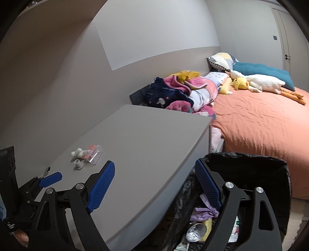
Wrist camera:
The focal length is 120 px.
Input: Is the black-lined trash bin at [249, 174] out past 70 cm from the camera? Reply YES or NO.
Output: NO
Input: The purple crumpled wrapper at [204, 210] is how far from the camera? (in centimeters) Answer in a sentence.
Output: In camera coordinates, the purple crumpled wrapper at [204, 210] has a depth of 34.0 cm.
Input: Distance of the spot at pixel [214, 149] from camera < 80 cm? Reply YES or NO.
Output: YES
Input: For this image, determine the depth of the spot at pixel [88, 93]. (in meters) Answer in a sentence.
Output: The estimated depth of the spot at pixel [88, 93] from the camera is 0.504 m.
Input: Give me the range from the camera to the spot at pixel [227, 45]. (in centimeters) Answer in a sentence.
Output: Looking through the camera, the spot at pixel [227, 45] is about 170.3 cm away.
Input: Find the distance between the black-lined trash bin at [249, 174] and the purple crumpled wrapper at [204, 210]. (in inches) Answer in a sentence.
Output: In the real scene, the black-lined trash bin at [249, 174] and the purple crumpled wrapper at [204, 210] are separated by 8.2 in, point to point.
